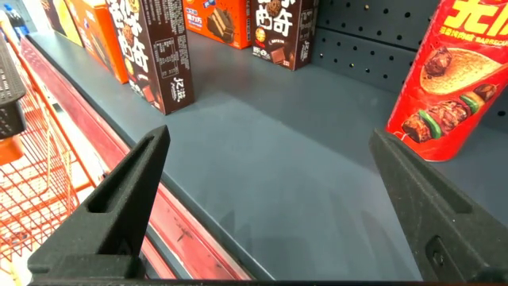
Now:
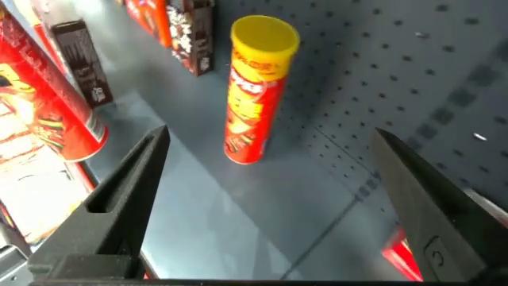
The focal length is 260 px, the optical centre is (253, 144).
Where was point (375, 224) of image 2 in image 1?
out of view
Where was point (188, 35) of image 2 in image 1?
[288, 8]
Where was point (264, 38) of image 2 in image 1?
out of view
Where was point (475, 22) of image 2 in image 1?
out of view
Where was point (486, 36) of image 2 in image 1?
out of view
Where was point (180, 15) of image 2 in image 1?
out of view
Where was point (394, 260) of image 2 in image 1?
out of view
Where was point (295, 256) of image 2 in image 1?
out of view
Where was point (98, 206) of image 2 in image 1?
on the gripper
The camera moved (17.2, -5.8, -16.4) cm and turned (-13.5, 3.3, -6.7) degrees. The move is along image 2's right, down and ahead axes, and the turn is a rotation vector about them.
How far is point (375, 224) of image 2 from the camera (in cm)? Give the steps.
In image 1: out of view, so can't triangulate
Depth by eye ≈ 39.4 cm
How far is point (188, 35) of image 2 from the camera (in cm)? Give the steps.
In image 1: (288, 8)
Lens distortion: small
With the camera's turn undone = (288, 8) rotated by (13.5, -3.3, 6.7) degrees = (300, -76)
Shift in x = 300 − 188 = 112 px
Pixels from centre = 300 − 253 = 47 px
Depth = (focal length × move right − pixels from centre × move ahead) / shift = (260 × 17.2 − 47 × (-16.4)) / 112 = (4472 − (-770.8)) / 112 = 5242.8 / 112 = 46.8 cm
